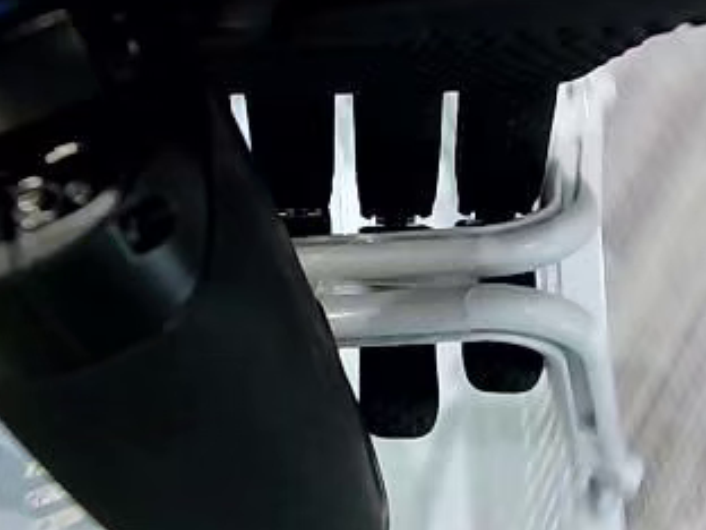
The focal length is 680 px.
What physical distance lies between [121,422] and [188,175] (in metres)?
0.024

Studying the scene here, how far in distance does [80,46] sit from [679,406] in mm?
640

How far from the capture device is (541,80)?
83mm

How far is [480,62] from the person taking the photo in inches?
2.92

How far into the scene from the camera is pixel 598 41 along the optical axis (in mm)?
69

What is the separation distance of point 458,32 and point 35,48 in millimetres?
37

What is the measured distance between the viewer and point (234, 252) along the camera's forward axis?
6.0cm

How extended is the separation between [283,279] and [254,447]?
0.018 m

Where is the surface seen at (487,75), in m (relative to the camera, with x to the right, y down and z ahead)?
(0.015, -0.021, 0.079)

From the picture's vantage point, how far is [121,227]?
0.176 feet

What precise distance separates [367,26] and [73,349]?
3.8cm

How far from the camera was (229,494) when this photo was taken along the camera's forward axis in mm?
72

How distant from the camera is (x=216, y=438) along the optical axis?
0.067 metres

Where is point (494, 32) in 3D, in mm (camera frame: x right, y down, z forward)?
(13, -22, 65)

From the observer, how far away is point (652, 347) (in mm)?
617

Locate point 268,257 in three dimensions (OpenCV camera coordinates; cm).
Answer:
(-0.8, -0.1, 6.4)

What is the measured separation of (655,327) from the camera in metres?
0.624
